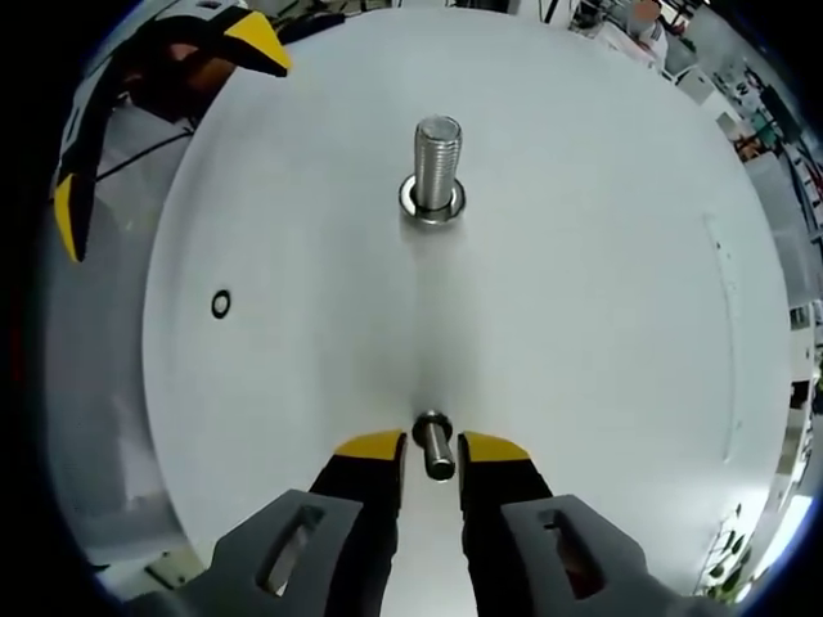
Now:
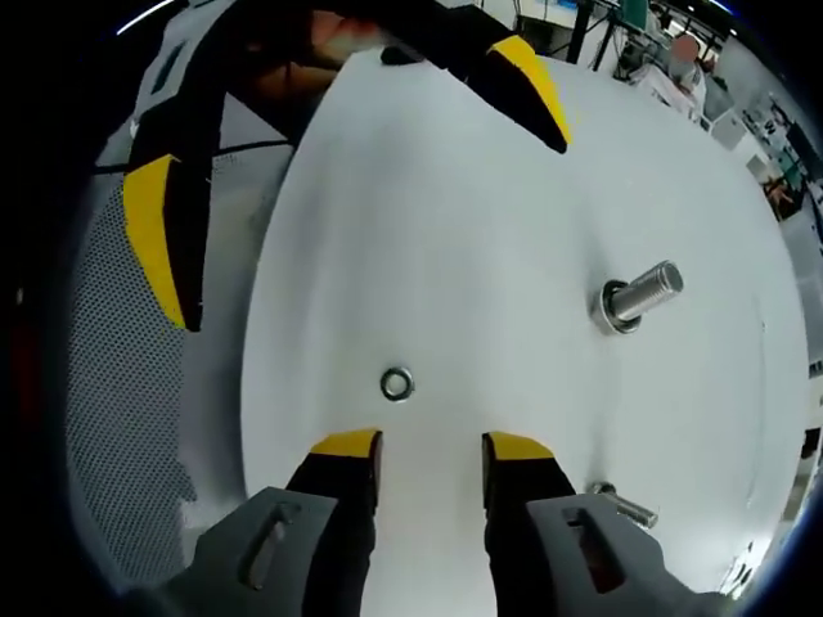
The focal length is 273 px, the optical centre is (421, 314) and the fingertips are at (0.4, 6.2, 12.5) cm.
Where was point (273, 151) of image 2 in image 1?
[174, 144]
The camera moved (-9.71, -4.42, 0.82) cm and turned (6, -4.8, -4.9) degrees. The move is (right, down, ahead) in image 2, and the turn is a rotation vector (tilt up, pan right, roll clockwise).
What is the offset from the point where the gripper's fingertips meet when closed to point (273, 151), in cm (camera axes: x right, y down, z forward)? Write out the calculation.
In image 1: (174, 144)
Lens distortion: too large to triangulate
Depth by eye ~ 19.4 cm
Right of the camera ~ -13.9 cm
Down from the camera ~ -15.4 cm
Offset = (right, down, depth) - fingertips = (-13.9, -15.4, 19.4) - (0.4, 6.2, 12.5) = (-14.3, -21.6, 6.9) cm
Between the fingers? no
